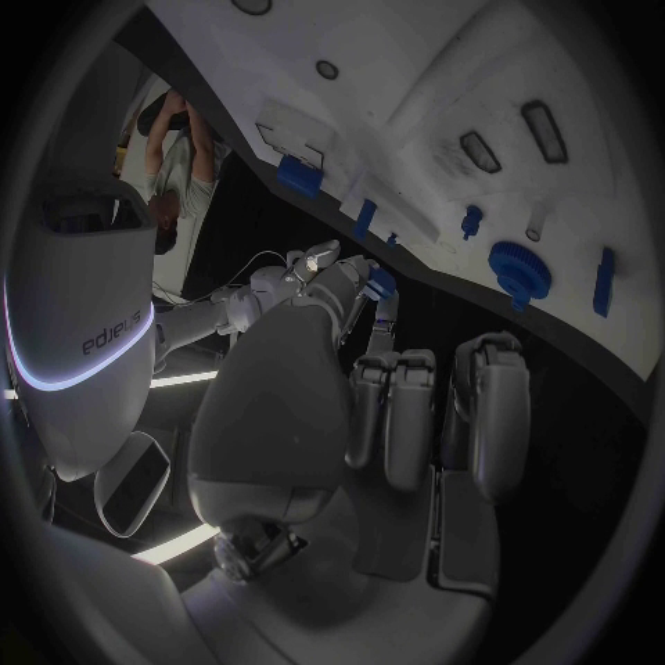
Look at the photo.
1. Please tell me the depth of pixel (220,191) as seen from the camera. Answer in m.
Around 0.929 m.
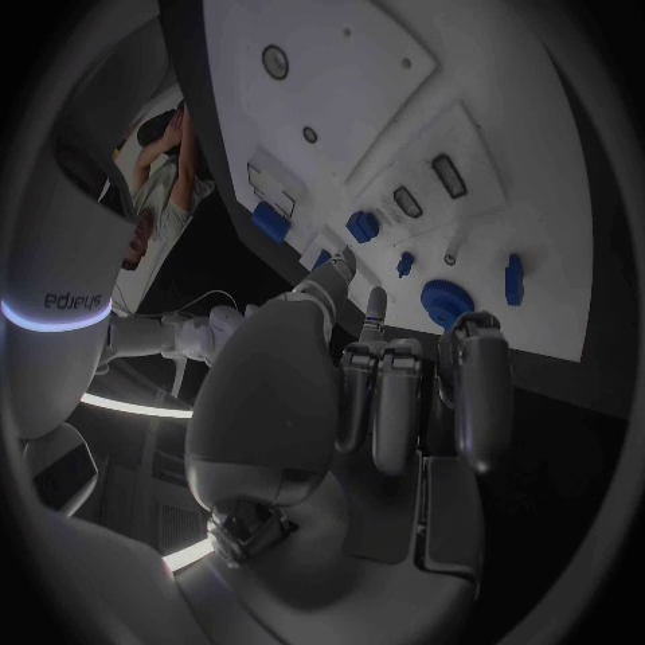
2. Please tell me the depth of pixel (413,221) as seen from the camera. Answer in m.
Around 0.124 m.
